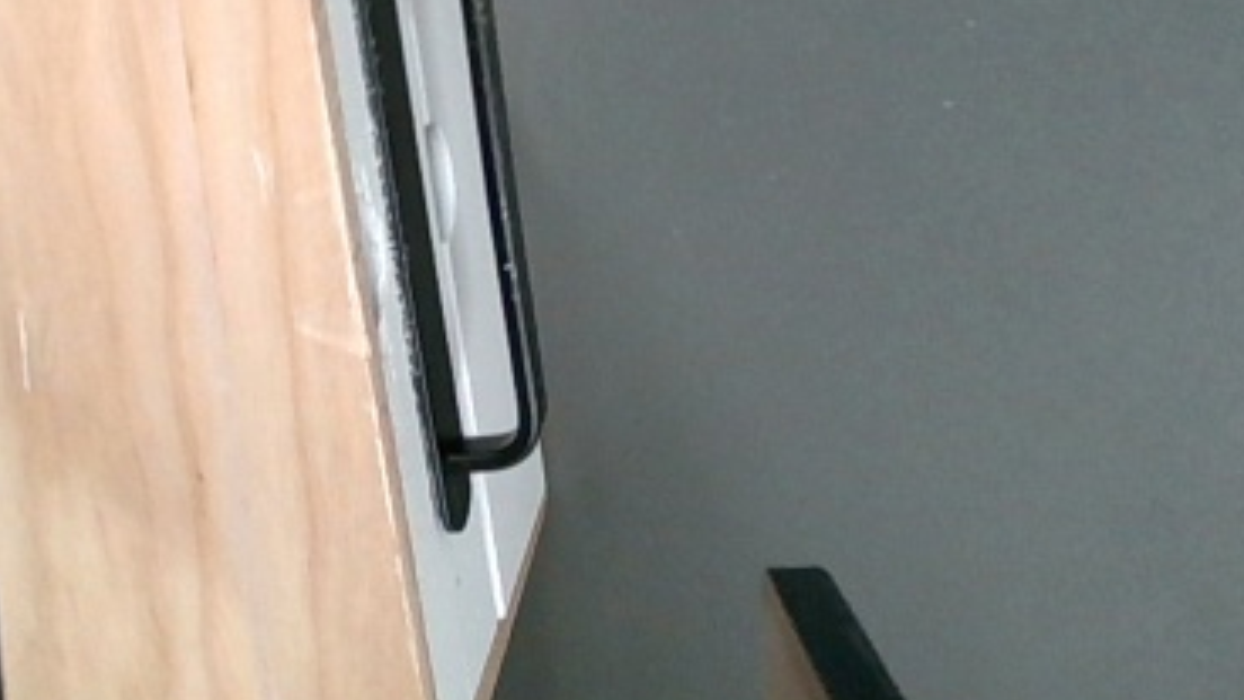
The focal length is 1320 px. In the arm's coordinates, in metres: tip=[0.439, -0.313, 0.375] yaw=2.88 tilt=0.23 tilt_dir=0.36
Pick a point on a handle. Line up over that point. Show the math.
Handle: at (461, 454)
Spot straight below the gripper: (618, 108)
Offset right in the picture: about -0.035 m
Offset up in the picture: about -0.078 m
Picture right, in the arm's axes = (cos(yaw), sin(yaw)) = (cos(2.88), sin(2.88)) = (-0.966, 0.259)
Picture up, in the arm's axes = (-sin(yaw), cos(yaw)) = (-0.259, -0.966)
Move = offset right * picture right + offset up * picture up = -0.035 * (-0.966, 0.259) + (-0.078) * (-0.259, -0.966) = (0.054, 0.066) m
New position = tip + move = (0.439, -0.313) + (0.054, 0.066) = (0.493, -0.247) m
Distance to move = sqrt(0.054^2 + 0.066^2) = 0.085 m
Lined up before the move (within 0.02 m)? 0.085 >= 0.02, so no
